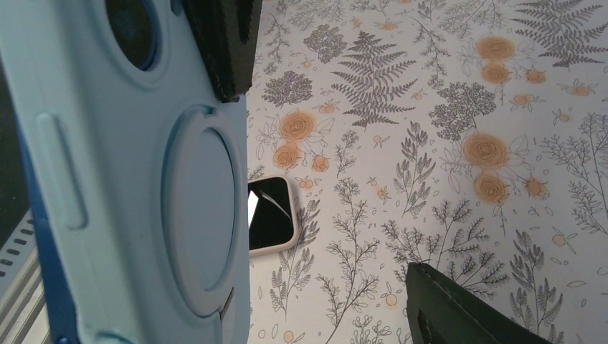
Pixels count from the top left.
wrist-cam TCP alignment to the light blue case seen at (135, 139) (inches): 1.2 to the left / 2.2 up
forward distance from the jaw tips along the approach axis to the phone seen at (271, 211) (inches): 7.0
lateral move to align with the phone seen at (271, 211) (inches): 1.5 to the left
the light blue case camera range (inches): 2.0
